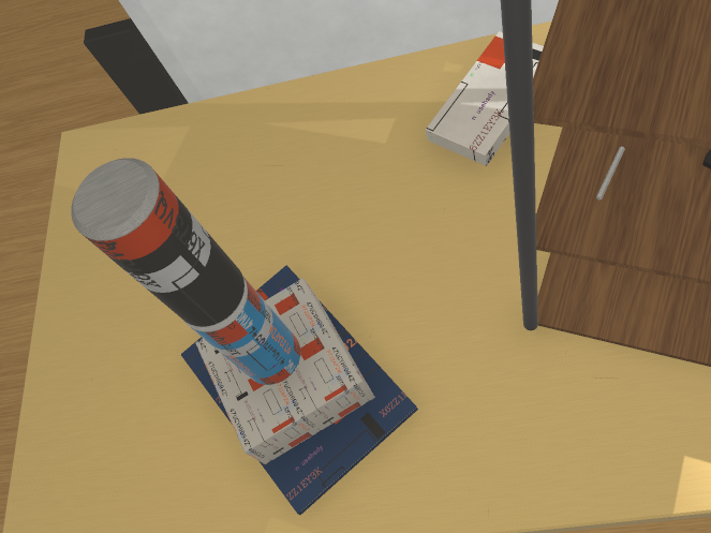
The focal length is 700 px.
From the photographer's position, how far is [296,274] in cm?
72.4

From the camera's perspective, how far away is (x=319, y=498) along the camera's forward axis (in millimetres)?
614

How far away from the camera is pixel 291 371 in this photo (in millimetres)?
600

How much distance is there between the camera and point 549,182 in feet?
1.730

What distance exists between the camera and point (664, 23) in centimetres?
38.6

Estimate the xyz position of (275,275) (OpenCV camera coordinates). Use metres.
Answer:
(-0.082, 0.009, 0.719)

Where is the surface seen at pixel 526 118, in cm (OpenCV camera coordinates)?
(9.0, -7.8, 37.5)

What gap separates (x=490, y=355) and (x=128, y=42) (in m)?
1.539

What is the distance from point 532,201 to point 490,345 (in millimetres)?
224

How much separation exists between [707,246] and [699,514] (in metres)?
0.220

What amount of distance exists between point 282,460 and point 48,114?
199.9 cm

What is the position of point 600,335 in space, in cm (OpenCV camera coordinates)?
(21.5, 6.0, 61.5)

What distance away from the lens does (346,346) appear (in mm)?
664

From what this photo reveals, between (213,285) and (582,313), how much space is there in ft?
1.124

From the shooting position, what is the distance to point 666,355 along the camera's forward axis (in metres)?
0.598

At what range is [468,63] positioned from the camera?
0.794m

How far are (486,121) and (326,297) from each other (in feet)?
0.801

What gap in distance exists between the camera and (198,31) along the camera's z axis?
1225 millimetres
